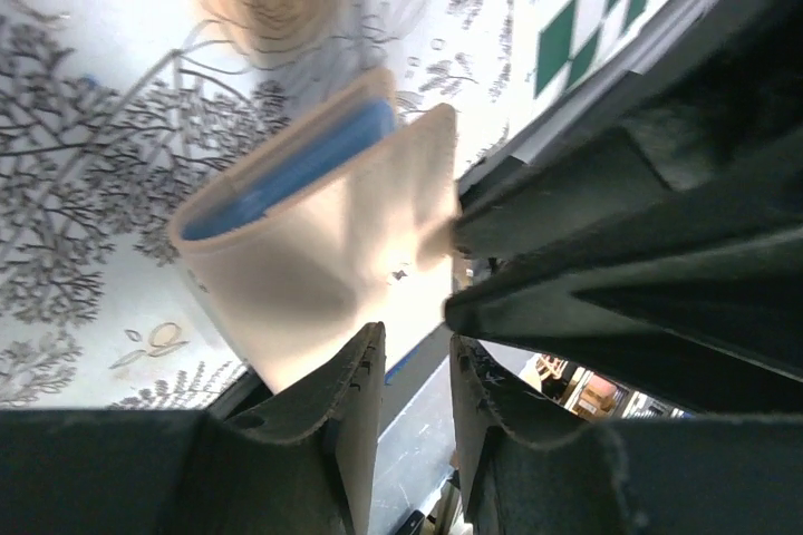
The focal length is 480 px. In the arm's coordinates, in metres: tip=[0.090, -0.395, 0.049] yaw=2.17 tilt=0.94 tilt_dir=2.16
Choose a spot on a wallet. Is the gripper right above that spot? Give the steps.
Wallet: at (312, 233)
Spot straight below the gripper: (394, 319)
Offset right in the image ≈ -0.015 m
Offset up in the image ≈ 0.044 m
Image right, in the arm's axes = (cos(yaw), sin(yaw)) = (cos(2.17), sin(2.17)) = (-0.564, 0.826)
Image up, in the arm's axes = (-sin(yaw), cos(yaw)) = (-0.826, -0.564)
Move = offset right · image right + offset up · image up = -0.015 · (-0.564, 0.826) + 0.044 · (-0.826, -0.564) = (-0.028, -0.037) m
Goal = tip + move = (0.090, -0.395) + (-0.028, -0.037) = (0.062, -0.432) m
Distance to move = √((-0.028)² + (-0.037)²) = 0.046 m
Lined up (within 0.02 m)? 0.046 ≥ 0.02, so no
